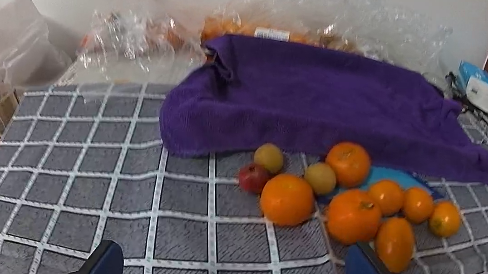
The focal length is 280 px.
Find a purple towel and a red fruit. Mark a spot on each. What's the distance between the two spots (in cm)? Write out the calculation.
Purple towel: pixel (303, 98), depth ~ 32.4 cm
Red fruit: pixel (253, 176), depth ~ 21.4 cm
Gap across the image ~ 11.2 cm
Depth gap = 32.4 - 21.4 = 11.0 cm
Straight-line distance = sqrt(gap across the image**2 + depth gap**2) = sqrt(11.2**2 + 11.0**2) = 15.7 cm
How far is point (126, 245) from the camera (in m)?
0.18
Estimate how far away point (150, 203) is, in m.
0.20
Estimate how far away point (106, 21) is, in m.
0.34
